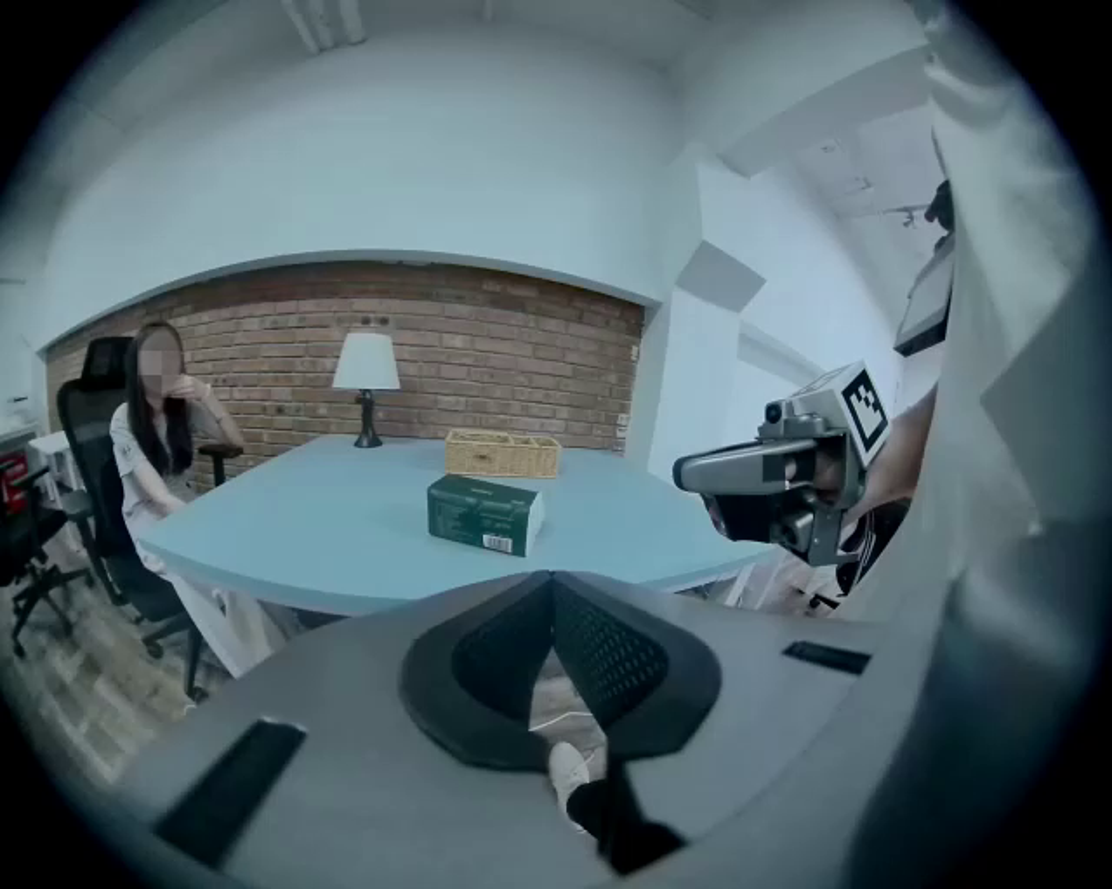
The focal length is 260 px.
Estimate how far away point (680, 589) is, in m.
0.368
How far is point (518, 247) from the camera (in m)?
0.770
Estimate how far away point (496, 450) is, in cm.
65.9
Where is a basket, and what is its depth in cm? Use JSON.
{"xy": [503, 454], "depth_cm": 66.6}
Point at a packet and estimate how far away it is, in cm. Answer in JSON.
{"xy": [487, 513], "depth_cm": 35.2}
